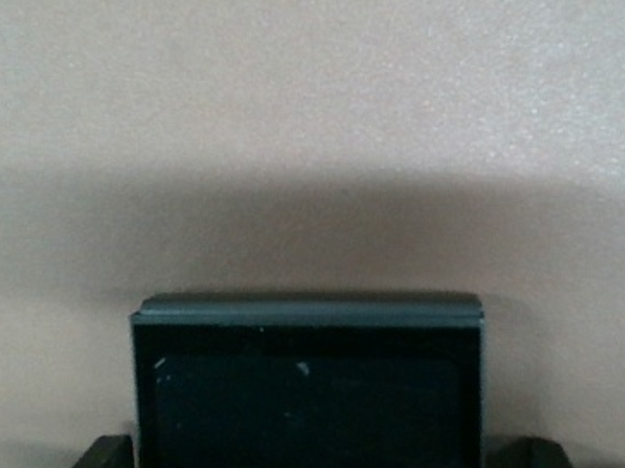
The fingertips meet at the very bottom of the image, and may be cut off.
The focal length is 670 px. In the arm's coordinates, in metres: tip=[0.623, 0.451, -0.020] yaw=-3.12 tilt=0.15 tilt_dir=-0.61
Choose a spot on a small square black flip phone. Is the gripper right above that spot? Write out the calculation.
Small square black flip phone: pixel (309, 460)
Going straight down, the gripper lands at: (335, 454)
Offset right in the image ≈ 0.000 m
Offset up in the image ≈ 0.011 m
Image right, in the arm's axes = (cos(yaw), sin(yaw)) = (cos(-3.12), sin(-3.12)) = (-1.000, -0.022)
Image up, in the arm's axes = (-sin(yaw), cos(yaw)) = (0.022, -1.000)
Move = offset right * image right + offset up * image up = 0.000 * (-1.000, -0.022) + 0.011 * (0.022, -1.000) = (0.000, -0.011) m
New position = tip + move = (0.623, 0.451) + (0.000, -0.011) = (0.623, 0.440) m
Distance to move = sqrt(0.000^2 + (-0.011)^2) = 0.011 m
Lined up (within 0.02 m)? 0.011 < 0.02, so yes
